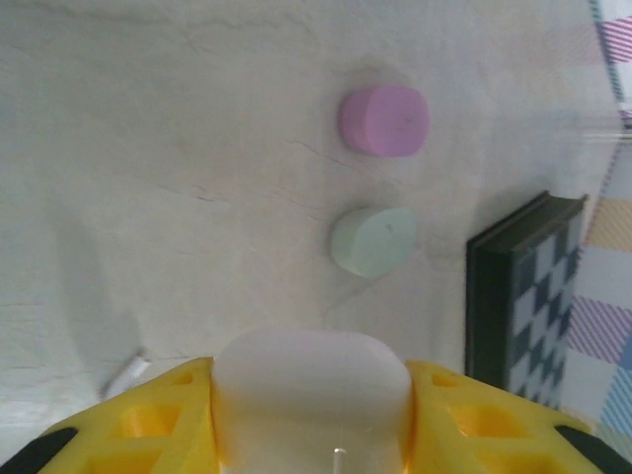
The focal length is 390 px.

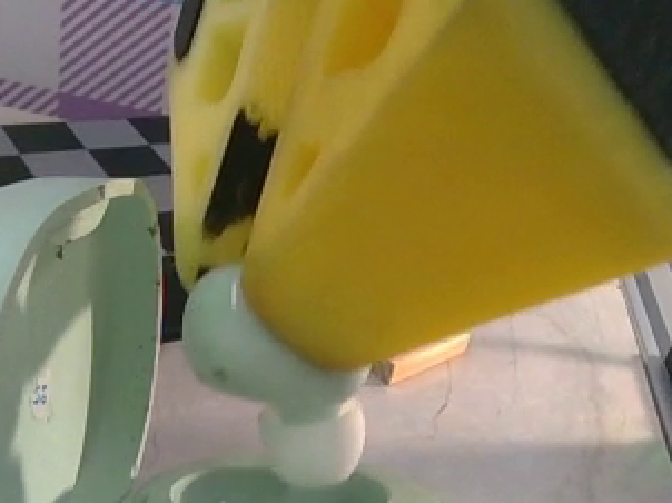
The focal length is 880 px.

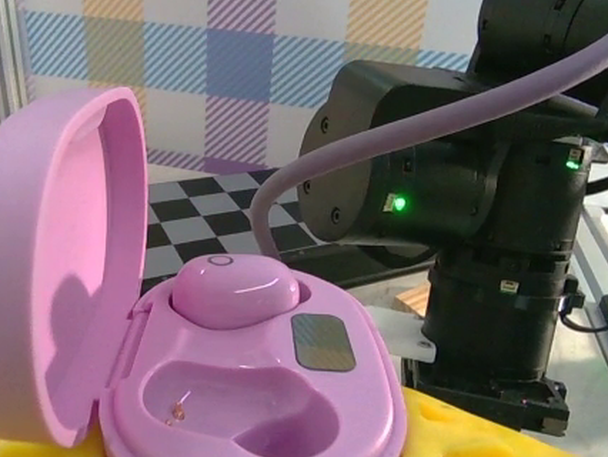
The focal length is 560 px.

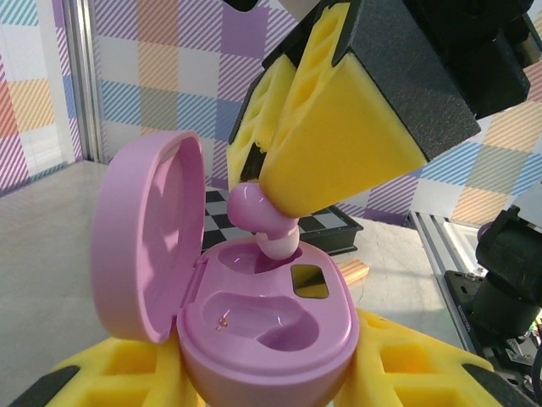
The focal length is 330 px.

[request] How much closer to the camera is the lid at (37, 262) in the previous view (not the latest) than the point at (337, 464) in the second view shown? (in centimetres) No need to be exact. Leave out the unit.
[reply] 4
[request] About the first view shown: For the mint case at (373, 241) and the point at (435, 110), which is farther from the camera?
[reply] point at (435, 110)
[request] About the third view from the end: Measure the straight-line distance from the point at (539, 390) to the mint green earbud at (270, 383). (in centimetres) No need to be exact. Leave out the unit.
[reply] 40
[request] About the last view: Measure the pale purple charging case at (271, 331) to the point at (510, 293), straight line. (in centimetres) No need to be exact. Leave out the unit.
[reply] 41
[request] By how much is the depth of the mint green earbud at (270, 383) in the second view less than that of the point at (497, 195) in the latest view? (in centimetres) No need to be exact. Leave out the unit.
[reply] 57
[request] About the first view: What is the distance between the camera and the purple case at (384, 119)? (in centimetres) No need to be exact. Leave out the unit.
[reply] 22
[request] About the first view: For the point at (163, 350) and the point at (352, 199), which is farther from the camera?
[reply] point at (352, 199)
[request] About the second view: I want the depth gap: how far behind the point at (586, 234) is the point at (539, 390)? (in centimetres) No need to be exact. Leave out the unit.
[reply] 39
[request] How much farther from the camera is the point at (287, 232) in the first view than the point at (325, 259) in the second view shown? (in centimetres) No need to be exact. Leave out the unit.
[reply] 14
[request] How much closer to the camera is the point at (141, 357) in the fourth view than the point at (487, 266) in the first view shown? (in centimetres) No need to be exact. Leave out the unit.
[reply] 28
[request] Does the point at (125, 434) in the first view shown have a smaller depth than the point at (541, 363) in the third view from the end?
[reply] yes
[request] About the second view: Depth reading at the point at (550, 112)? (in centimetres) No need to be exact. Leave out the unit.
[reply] 7
